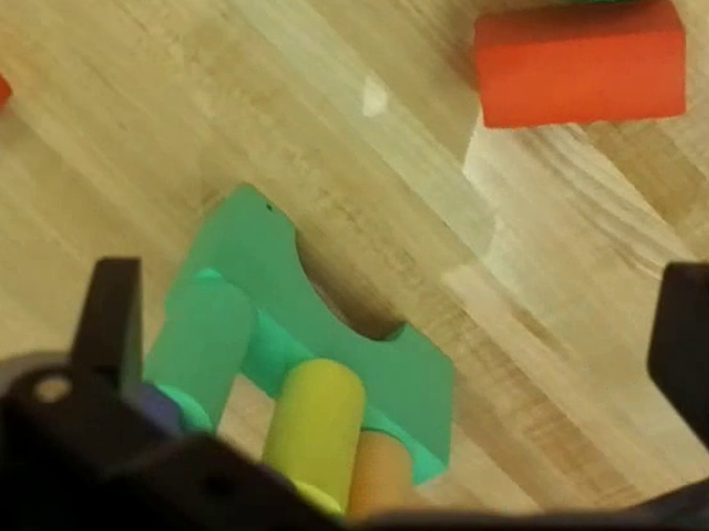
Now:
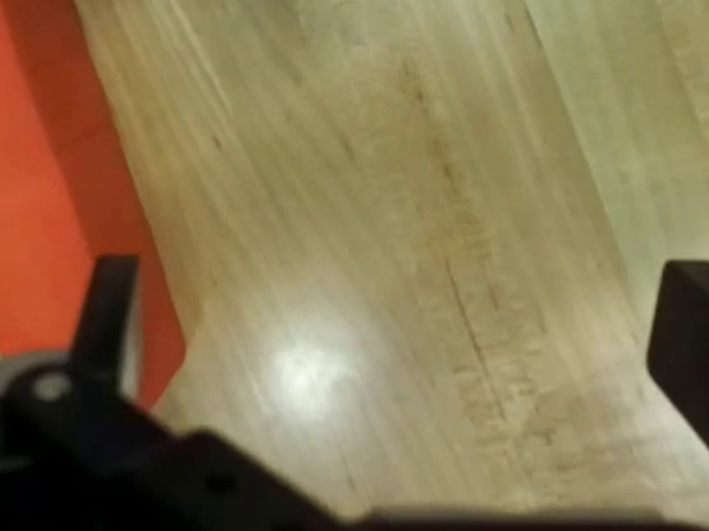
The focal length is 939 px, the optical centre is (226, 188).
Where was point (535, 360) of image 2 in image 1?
[174, 21]
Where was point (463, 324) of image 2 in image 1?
[133, 17]
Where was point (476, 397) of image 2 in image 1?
[159, 54]
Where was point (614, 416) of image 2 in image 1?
[225, 35]
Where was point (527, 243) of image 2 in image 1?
out of view
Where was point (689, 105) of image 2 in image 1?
out of view
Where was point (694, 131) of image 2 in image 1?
out of view
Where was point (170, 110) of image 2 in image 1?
out of view
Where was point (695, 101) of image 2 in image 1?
out of view
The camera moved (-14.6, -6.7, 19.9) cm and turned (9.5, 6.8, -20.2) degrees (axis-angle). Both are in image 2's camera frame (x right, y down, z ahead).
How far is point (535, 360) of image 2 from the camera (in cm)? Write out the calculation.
Match in image 1: (174, 21)
Lens distortion: small
Without the rotation = (174, 21) rotated by (-9.5, -6.8, 20.2) degrees = (99, 147)
Shift in x = 99 − 535 = -436 px
Pixels from centre = 99 − 226 = -127 px
Depth = (focal length × move right − pixels from centre × move ahead) / shift = (939 × (-14.6) − (-127) × 19.9) / (-436) = (-13709.4 − (-2527.3)) / (-436) = -11182.1 / (-436) = 25.6 cm
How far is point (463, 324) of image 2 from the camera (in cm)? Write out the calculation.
Match in image 1: (133, 17)
Lens distortion: small
Without the rotation = (133, 17) rotated by (-9.5, -6.8, 20.2) degrees = (62, 129)
Shift in x = 62 − 463 = -401 px
Pixels from centre = 62 − 226 = -164 px
Depth = (focal length × move right − pixels from centre × move ahead) / shift = (939 × (-14.6) − (-164) × 19.9) / (-401) = (-13709.4 − (-3263.6)) / (-401) = -10445.8 / (-401) = 26.0 cm
